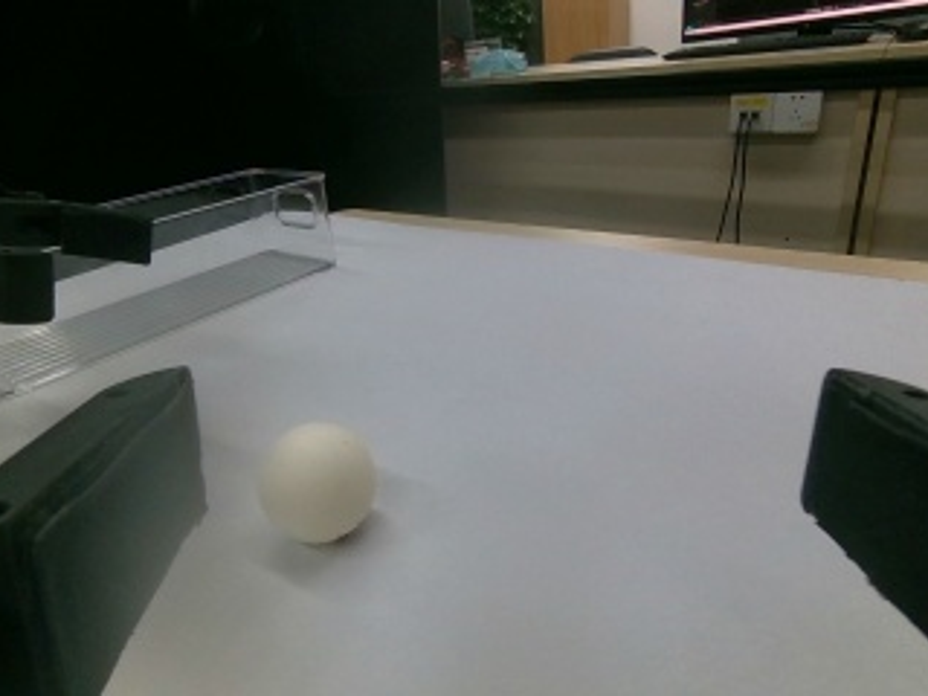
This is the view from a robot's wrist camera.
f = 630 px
What's the actual width across the cream-white ball at (317,474), in inches?
Answer:
1.5 inches
